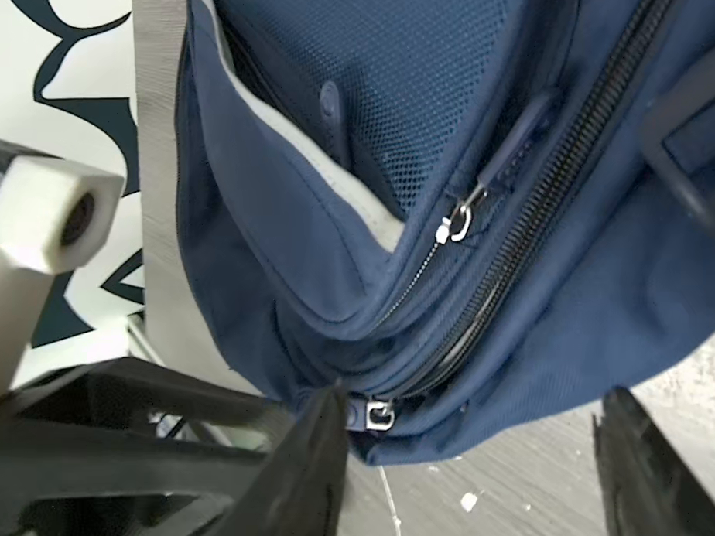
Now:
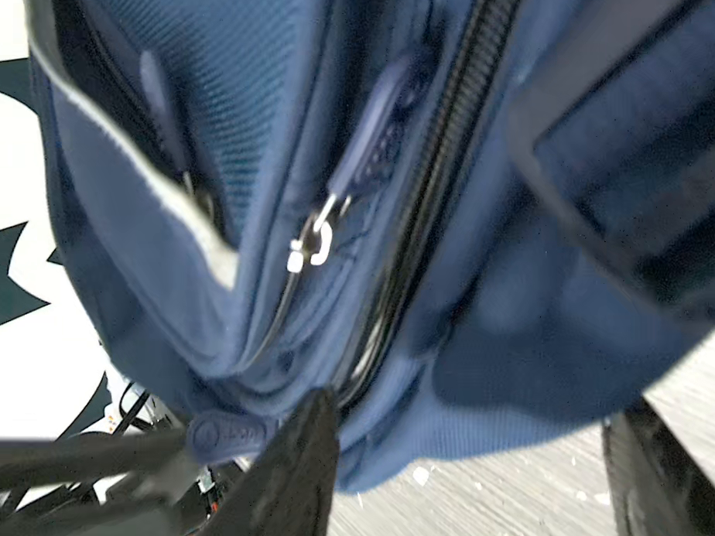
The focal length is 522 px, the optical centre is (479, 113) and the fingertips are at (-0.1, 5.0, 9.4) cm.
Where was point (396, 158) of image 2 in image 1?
[524, 168]
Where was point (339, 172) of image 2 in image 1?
[487, 169]
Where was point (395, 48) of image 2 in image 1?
[537, 88]
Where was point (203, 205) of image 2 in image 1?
[370, 190]
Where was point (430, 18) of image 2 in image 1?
[562, 72]
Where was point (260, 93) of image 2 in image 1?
[446, 111]
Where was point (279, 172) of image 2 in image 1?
[453, 161]
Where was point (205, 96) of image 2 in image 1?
[376, 115]
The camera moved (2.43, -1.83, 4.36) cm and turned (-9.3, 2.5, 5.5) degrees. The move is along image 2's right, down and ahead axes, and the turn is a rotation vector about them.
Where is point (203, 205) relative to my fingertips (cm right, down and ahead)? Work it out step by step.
In image 1: (370, 190)
Lens distortion: small
With the camera's turn undone = (370, 190) rotated by (9.3, -2.5, -5.5) degrees = (351, 116)
Shift in x = 351 − 203 = 148 px
Pixels from centre = 351 − 479 = -128 px
Depth = (focal length × move right − pixels from centre × move ahead) ÷ shift = (522 × 2.43 − (-128) × 4.36) ÷ 148 = (1268.46 − (-558.08)) ÷ 148 = 1826.54 ÷ 148 = 12.3 cm
Right of the camera ≈ -6.5 cm
Down from the camera ≈ 2.0 cm
Offset = (right, down, depth) − fingertips = (-6.5, 2.0, 12.3) − (-0.1, 5.0, 9.4) = (-6.4, -3.0, 2.9) cm
Between the fingers? no
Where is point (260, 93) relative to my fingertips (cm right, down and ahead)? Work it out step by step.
In image 1: (446, 111)
Lens distortion: small
With the camera's turn undone = (446, 111) rotated by (9.3, -2.5, -5.5) degrees = (418, 30)
Shift in x = 418 − 260 = 158 px
Pixels from centre = 418 − 479 = -61 px
Depth = (focal length × move right − pixels from centre × move ahead) ÷ shift = (522 × 2.43 − (-61) × 4.36) ÷ 158 = (1268.46 − (-265.96)) ÷ 158 = 1534.42 ÷ 158 = 9.7 cm
Right of the camera = (x − centre x) × depth ÷ focal length = (260 − 479) × 9.7 ÷ 522 = -4.1 cm
Down from the camera = (y − centre y) × depth ÷ focal length = (93 − 113) × 9.7 ÷ 522 = -0.4 cm
Offset = (right, down, depth) − fingertips = (-4.1, -0.4, 9.7) − (-0.1, 5.0, 9.4) = (-4.0, -5.4, 0.3) cm
Between the fingers? no
